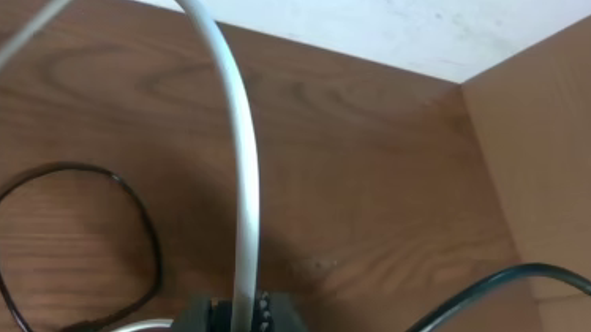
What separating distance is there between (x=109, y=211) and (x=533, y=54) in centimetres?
79.1

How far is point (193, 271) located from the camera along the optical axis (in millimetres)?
491

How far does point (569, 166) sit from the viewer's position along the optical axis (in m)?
0.890

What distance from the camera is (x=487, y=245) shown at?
89.0 centimetres

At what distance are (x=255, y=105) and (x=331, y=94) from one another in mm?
154

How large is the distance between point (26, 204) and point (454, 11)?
626 mm

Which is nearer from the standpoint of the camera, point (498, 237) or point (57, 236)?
point (57, 236)

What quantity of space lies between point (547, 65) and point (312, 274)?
0.598m

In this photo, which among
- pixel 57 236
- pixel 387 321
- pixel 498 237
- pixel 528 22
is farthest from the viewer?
pixel 498 237

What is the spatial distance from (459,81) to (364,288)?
1.769 ft

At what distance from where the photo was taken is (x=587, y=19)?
0.873m

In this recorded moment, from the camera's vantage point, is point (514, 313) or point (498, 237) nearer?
point (514, 313)

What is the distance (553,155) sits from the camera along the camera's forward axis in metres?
0.908

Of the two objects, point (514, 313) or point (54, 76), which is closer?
point (54, 76)

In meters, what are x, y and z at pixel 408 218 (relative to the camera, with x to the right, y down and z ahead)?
(0.159, 0.075, 0.762)

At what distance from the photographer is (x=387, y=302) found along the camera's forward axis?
26.39 inches

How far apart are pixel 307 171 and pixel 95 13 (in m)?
0.310

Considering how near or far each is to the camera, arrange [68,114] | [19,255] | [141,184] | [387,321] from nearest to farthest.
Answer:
[19,255] → [68,114] → [141,184] → [387,321]

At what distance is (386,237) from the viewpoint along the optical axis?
2.340 ft

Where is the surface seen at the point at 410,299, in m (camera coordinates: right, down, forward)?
(0.147, 0.174, 0.701)

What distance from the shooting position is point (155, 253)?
0.468m

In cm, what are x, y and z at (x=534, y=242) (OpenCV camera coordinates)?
(40.3, 12.9, 92.7)

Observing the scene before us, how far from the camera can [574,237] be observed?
88.3 cm
